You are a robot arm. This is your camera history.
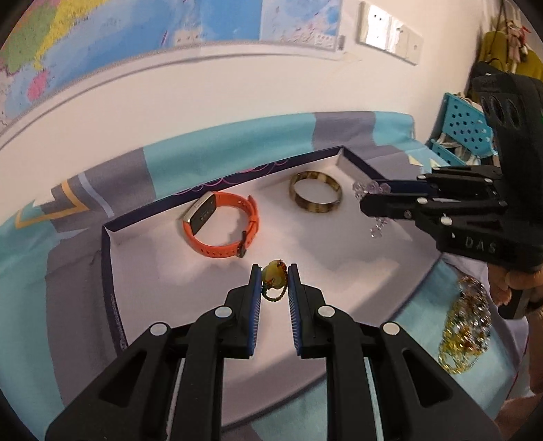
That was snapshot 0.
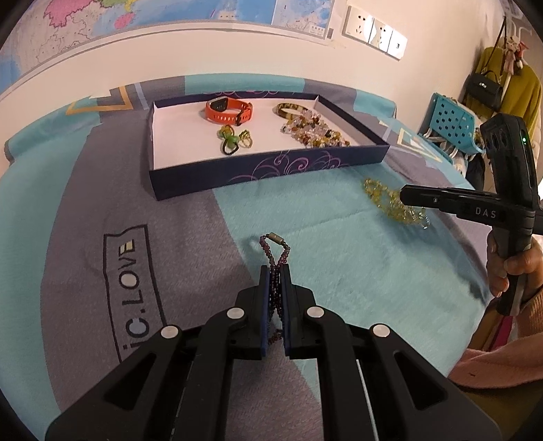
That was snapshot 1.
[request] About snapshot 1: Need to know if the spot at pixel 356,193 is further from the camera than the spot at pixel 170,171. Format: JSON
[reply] {"value": true}
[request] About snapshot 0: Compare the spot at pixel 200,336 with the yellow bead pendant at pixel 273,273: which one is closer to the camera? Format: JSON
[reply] {"value": "spot at pixel 200,336"}
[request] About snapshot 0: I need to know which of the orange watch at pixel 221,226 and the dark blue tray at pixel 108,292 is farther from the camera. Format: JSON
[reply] {"value": "orange watch"}
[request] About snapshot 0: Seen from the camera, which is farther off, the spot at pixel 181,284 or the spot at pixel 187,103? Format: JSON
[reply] {"value": "spot at pixel 187,103"}
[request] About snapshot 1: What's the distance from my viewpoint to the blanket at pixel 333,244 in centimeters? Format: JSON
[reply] {"value_cm": 16.6}
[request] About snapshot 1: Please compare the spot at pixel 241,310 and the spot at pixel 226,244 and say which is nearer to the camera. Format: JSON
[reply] {"value": "spot at pixel 241,310"}
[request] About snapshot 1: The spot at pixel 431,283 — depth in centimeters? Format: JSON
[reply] {"value_cm": 15.1}
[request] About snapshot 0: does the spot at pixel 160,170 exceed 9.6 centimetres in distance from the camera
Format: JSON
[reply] {"value": true}
